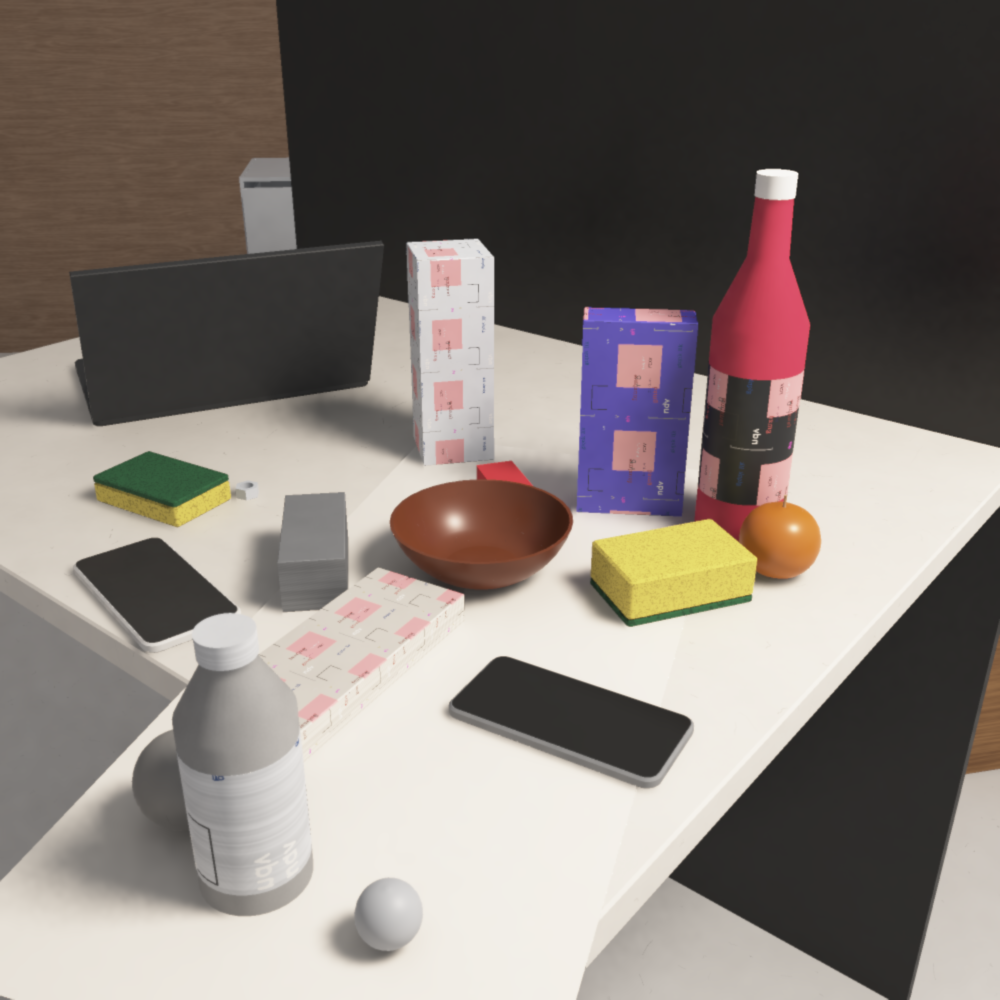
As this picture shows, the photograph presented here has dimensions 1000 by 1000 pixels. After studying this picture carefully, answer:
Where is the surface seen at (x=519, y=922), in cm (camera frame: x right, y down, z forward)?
(1.0, 21.7, 55.3)

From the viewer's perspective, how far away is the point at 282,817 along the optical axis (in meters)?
0.54

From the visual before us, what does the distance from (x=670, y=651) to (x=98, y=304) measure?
0.65 meters

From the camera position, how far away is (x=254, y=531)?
0.94 m

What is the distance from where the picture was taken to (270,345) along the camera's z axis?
1.16 m

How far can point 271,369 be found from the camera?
46.61 inches

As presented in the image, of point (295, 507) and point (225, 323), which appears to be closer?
point (295, 507)

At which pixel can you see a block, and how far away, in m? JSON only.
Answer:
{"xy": [313, 551], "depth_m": 0.812}

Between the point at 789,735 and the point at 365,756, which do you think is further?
the point at 789,735

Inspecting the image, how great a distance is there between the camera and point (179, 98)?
3.55 metres

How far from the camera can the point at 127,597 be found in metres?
0.82

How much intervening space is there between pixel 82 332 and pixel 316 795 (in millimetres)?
614

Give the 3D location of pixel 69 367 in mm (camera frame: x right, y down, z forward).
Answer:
(-527, -162, 1319)

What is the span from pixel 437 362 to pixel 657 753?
48.1cm

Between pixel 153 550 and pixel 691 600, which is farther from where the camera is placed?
pixel 153 550

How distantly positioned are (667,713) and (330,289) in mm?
636

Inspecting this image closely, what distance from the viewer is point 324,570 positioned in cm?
80.6

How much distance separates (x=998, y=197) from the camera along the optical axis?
1.02 metres
